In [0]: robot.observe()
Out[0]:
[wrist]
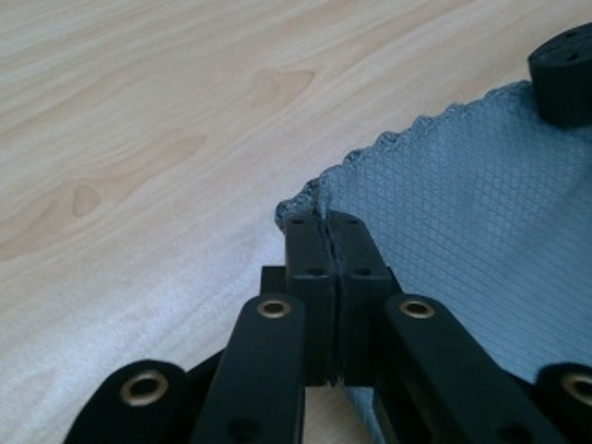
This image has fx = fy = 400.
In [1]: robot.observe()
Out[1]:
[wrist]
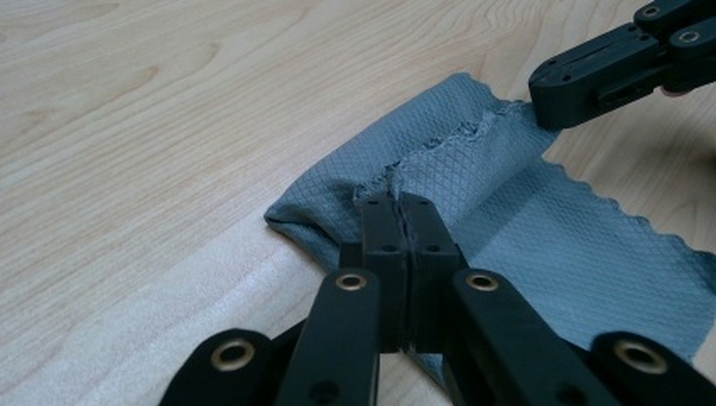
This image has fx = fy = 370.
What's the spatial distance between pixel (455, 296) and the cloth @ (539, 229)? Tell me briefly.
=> About 10 cm.
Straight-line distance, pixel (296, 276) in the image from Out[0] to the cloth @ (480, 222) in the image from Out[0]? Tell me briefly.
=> My estimate is 9 cm.
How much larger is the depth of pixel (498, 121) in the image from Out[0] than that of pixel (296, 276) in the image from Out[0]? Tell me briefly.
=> 5 cm.
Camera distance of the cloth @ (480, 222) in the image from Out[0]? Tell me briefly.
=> 14 cm, roughly.
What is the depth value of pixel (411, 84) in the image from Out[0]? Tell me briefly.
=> I'd estimate 21 cm.
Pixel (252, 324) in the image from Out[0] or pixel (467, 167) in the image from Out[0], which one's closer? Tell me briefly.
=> Pixel (252, 324) in the image from Out[0], it seems.
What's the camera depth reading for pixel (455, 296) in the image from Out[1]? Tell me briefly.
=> The depth is 7 cm.
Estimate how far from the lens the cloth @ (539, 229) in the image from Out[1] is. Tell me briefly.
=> Around 15 cm.
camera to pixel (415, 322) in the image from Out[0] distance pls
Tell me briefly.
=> 7 cm from the camera.
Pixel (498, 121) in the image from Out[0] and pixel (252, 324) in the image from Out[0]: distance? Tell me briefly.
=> The distance is about 11 cm.
